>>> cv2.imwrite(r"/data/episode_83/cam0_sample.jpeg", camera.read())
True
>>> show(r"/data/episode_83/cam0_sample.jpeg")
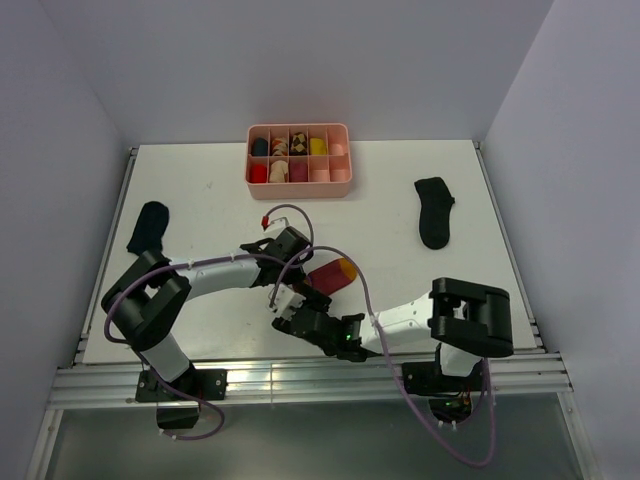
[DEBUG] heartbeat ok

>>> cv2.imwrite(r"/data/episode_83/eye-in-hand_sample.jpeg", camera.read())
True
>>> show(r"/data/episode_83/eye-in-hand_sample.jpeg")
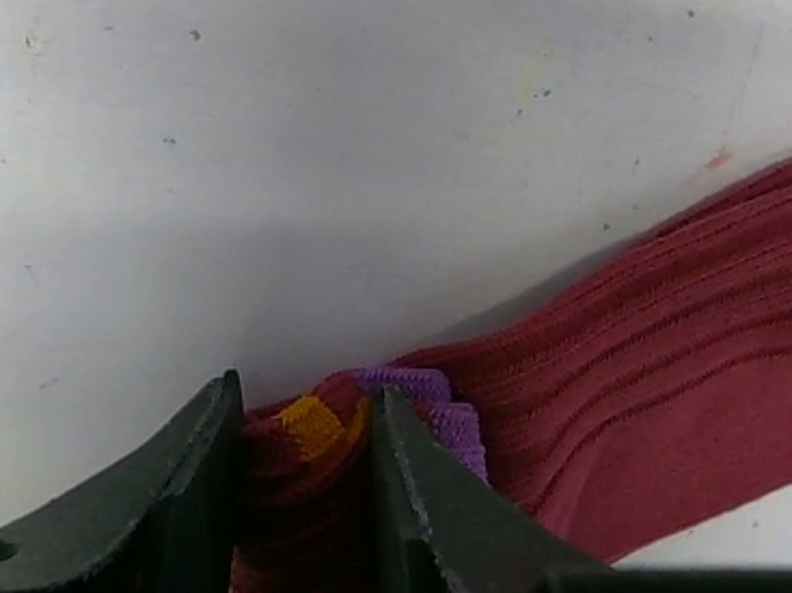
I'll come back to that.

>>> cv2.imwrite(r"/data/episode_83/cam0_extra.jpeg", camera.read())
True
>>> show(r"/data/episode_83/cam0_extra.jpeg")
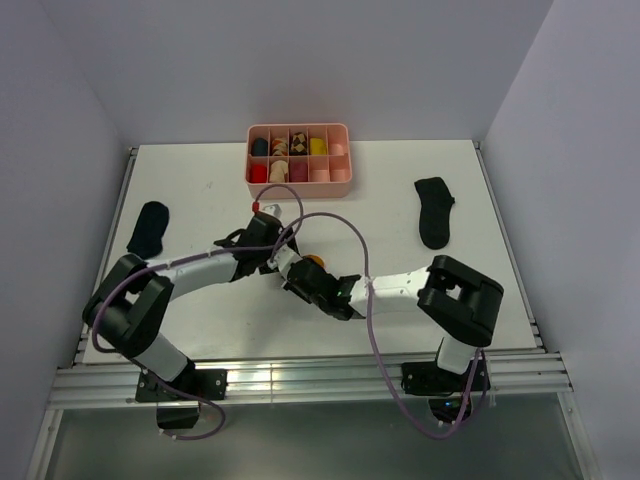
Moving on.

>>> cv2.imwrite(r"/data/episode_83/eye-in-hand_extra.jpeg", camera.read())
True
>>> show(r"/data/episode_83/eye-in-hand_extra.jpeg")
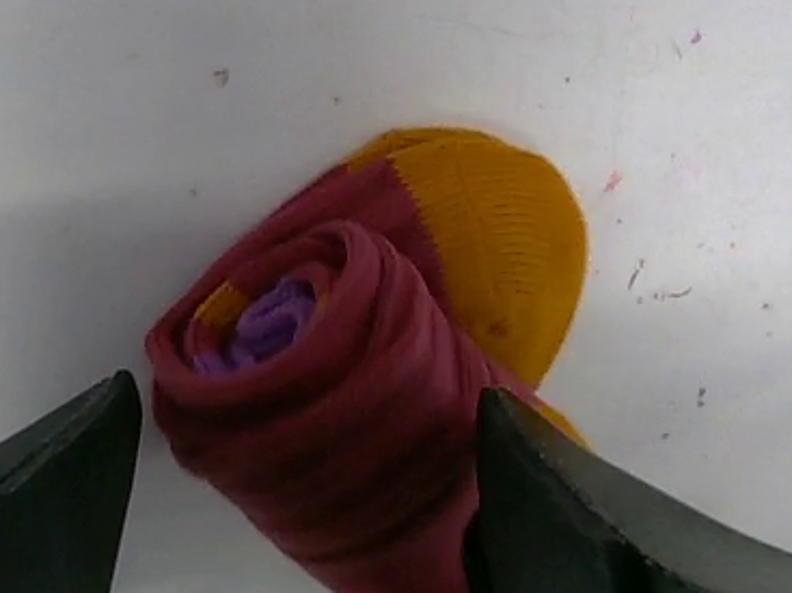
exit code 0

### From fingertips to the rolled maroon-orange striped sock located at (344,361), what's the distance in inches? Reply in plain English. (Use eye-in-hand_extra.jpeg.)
Approximately 0.4 inches.

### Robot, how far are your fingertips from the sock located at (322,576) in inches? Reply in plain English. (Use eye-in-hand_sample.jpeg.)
approx 1.2 inches

